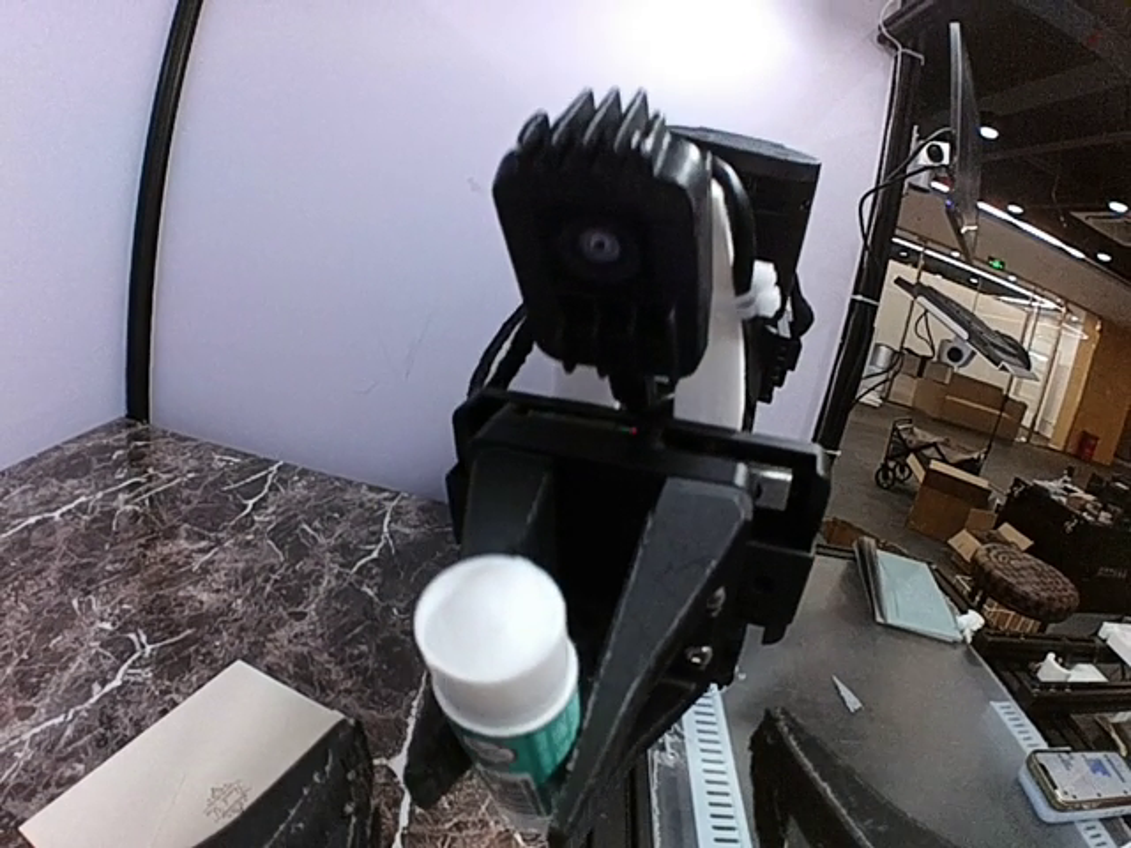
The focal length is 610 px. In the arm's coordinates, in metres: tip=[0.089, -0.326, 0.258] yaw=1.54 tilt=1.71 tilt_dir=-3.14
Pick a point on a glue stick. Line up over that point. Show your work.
Glue stick: pixel (492, 640)
Going straight down, the gripper lands at: (563, 751)
Gap right in the image ≈ -0.015 m
Gap up in the image ≈ -0.007 m (measured parallel to the ground, though from here the point appears above the landing spot)
Image right, in the arm's axes = (cos(yaw), sin(yaw)) = (cos(1.54), sin(1.54)) = (0.031, 1.000)
Image up, in the arm's axes = (-sin(yaw), cos(yaw)) = (-1.000, 0.031)
Move = gap right × image right + gap up × image up = -0.015 × (0.031, 1.000) + (-0.007) × (-1.000, 0.031) = (0.007, -0.015) m
New position = tip + move = (0.089, -0.326) + (0.007, -0.015) = (0.096, -0.341) m
Distance to move = √(0.007² + (-0.015)²) = 0.017 m
Lined up to begin with (within 0.02 m)? 0.017 < 0.02, so yes
